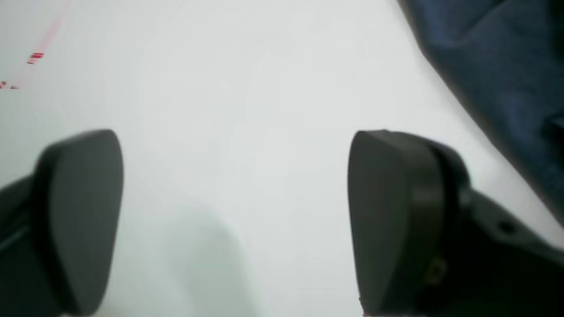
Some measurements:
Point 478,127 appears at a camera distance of 10.1 inches.
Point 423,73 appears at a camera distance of 11.4 inches.
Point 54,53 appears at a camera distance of 12.9 inches.
